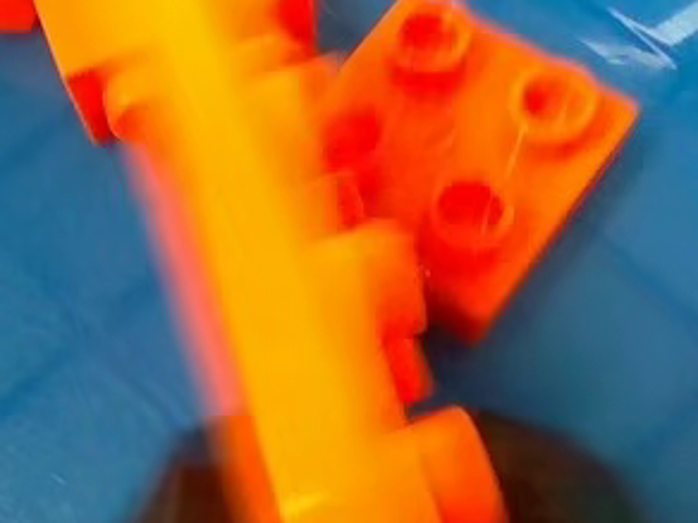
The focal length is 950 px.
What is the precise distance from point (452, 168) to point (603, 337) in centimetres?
2.6

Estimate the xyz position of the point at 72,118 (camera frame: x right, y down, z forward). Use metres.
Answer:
(-0.037, -0.019, 0.127)

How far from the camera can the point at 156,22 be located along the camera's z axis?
10.0 cm

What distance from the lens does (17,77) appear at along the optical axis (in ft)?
0.426

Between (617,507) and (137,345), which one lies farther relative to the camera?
(137,345)

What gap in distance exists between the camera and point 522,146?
0.379ft

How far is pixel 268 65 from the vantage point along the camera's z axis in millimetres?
97

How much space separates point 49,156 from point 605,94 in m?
0.070

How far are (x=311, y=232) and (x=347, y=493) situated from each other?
0.074 feet

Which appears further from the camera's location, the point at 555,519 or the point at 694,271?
the point at 694,271

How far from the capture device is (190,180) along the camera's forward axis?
8.5 centimetres

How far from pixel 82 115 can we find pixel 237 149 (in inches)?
1.69

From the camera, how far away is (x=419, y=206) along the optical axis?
112mm

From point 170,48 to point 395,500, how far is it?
5.1cm

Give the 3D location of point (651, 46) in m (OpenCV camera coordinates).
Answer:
(0.039, -0.027, 0.133)

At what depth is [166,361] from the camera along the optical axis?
0.112 meters

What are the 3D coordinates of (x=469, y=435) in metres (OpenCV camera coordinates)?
(0.010, 0.015, 0.079)

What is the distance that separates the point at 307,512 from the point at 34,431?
0.052m

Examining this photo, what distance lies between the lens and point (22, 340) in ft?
0.369

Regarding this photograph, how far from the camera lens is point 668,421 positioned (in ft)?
0.361
